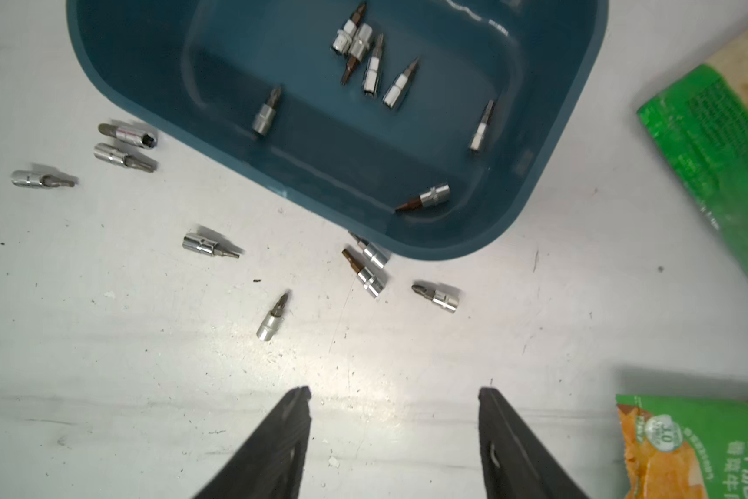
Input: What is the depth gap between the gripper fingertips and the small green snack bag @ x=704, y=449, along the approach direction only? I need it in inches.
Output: Roughly 1.8 inches.
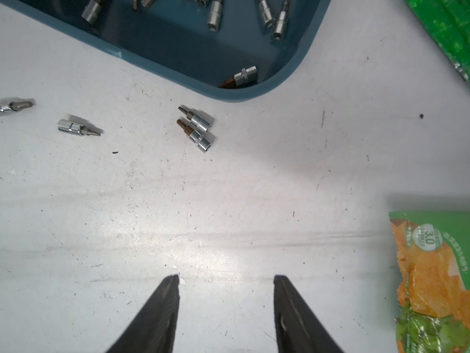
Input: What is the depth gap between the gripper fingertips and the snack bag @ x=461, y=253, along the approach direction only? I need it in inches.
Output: Roughly 2.3 inches.
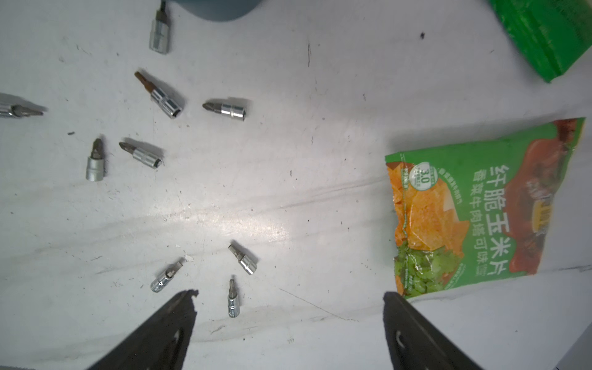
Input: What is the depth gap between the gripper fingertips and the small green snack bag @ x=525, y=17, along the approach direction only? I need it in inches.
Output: Roughly 4.5 inches.
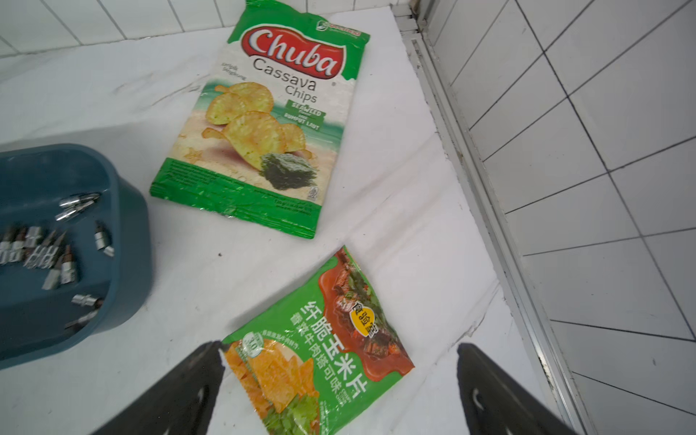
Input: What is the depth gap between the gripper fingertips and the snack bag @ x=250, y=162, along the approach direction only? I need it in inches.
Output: Roughly 8.4 inches.
